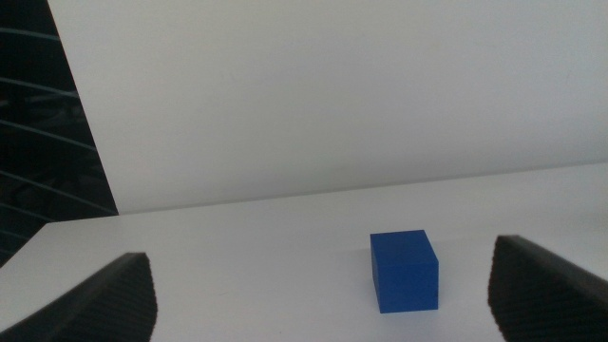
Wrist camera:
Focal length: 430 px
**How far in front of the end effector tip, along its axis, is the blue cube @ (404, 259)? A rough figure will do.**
About 8 inches

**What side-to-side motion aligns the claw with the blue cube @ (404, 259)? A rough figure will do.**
Right 3 inches

